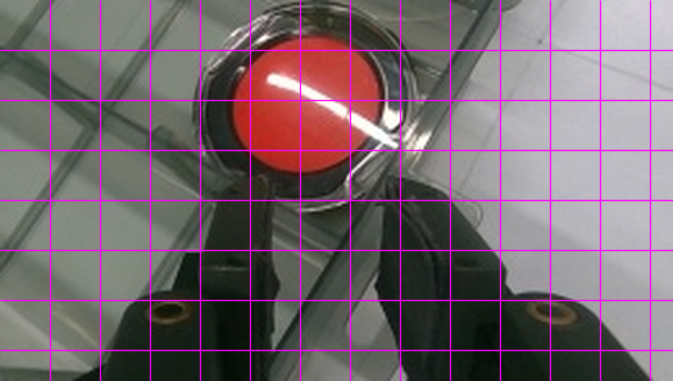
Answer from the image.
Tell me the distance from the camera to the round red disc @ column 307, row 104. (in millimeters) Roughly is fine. roughly 150 mm
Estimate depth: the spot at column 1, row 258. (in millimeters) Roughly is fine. roughly 162 mm
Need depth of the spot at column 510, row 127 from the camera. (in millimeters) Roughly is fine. roughly 157 mm
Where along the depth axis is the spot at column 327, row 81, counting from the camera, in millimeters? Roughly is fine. roughly 152 mm
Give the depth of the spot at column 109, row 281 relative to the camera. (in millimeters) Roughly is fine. roughly 155 mm
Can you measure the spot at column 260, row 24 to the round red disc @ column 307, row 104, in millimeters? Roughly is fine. roughly 29 mm
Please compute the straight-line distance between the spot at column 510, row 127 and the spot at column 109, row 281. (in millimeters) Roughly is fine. roughly 120 mm
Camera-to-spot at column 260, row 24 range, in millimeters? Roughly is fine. roughly 159 mm
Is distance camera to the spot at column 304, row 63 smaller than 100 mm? no
